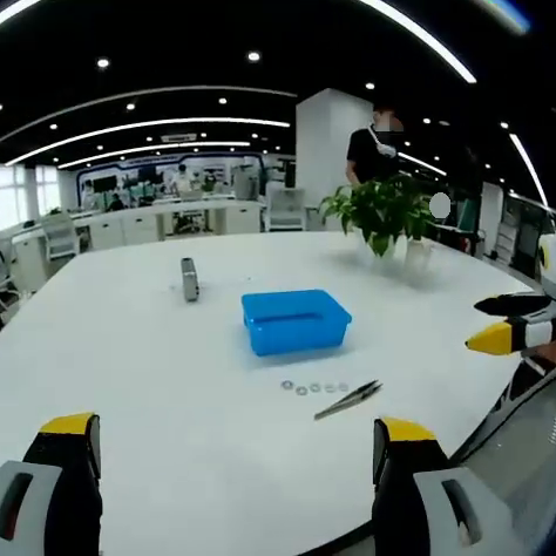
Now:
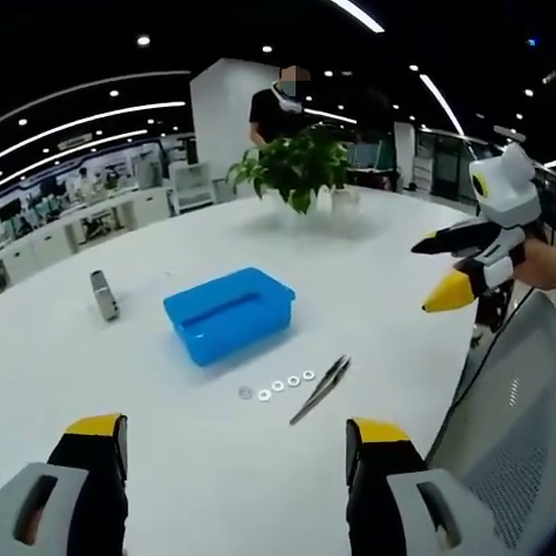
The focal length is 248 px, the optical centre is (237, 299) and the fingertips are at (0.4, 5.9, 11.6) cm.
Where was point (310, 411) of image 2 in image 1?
[335, 414]
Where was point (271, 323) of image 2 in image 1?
[326, 338]
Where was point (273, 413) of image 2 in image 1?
[305, 407]
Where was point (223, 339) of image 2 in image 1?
[283, 340]
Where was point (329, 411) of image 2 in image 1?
[351, 418]
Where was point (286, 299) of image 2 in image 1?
[344, 321]
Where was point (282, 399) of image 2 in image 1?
[315, 398]
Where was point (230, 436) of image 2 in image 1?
[264, 415]
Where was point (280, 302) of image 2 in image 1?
[338, 322]
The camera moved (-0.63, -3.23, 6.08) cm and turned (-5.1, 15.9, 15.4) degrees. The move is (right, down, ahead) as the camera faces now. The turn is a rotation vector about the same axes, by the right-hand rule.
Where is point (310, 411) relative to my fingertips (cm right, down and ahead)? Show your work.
Match in image 1: (335, 414)
Lens distortion: large, but it has little effect on this depth
Without the rotation = (335, 414) rotated by (5.1, -15.9, -15.4) degrees = (281, 363)
Parallax in y = 363 - 411 = -48 px
Pixels from centre = 363 - 299 = 64 px
Depth = (focal length * move down - pixels from centre * move ahead) / parallax = (248 * (-3.23) - 64 * 6.08) / (-48) = (-801.04 - 389.12) / (-48) = -1190.16 / (-48) = 24.8 cm
Right of the camera ≈ 8.1 cm
Down from the camera ≈ 12.6 cm
Offset = (right, down, depth) - fingertips = (8.1, 12.6, 24.8) - (0.4, 5.9, 11.6) = (7.7, 6.7, 13.2) cm
Between the fingers? no
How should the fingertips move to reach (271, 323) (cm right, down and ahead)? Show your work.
Match in image 1: (326, 338)
Lens distortion: small
Without the rotation = (326, 338) rotated by (5.1, -15.9, -15.4) degrees = (258, 300)
Parallax in y = 300 - 323 = -23 px
Pixels from centre = 300 - 299 = 1 px
Depth = (focal length * move down - pixels from centre * move ahead) / parallax = (248 * (-3.23) - 1 * 6.08) / (-23) = (-801.04 - 6.08) / (-23) = -807.12 / (-23) = 35.1 cm
Right of the camera = (x - centre x) * depth / focal length = (271 - 237) * 35.1 / 248 = 4.8 cm
Down from the camera = (y - centre y) * depth / focal length = (323 - 299) * 35.1 / 248 = 3.4 cm
Offset = (right, down, depth) - fingertips = (4.8, 3.4, 35.1) - (0.4, 5.9, 11.6) = (4.4, -2.5, 23.5) cm
Between the fingers? no
